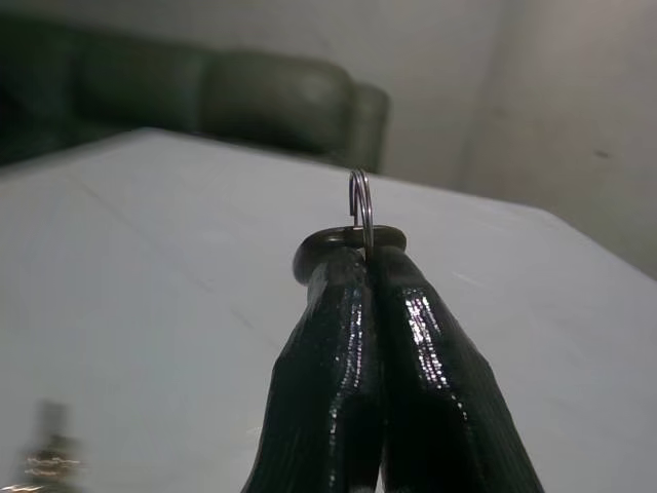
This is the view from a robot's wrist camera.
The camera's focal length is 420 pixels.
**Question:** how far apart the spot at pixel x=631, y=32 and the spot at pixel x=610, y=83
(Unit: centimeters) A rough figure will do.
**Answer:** 10 centimeters

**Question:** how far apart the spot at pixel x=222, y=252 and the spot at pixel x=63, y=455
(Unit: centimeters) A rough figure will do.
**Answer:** 22 centimeters

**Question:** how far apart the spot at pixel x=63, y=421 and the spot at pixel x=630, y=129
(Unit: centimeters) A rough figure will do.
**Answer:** 97 centimeters

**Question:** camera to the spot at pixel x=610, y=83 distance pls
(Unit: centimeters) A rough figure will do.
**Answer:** 86 centimeters

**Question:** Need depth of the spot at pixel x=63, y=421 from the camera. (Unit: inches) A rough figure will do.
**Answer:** 7 inches

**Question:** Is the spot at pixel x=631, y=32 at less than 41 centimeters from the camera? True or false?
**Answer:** false

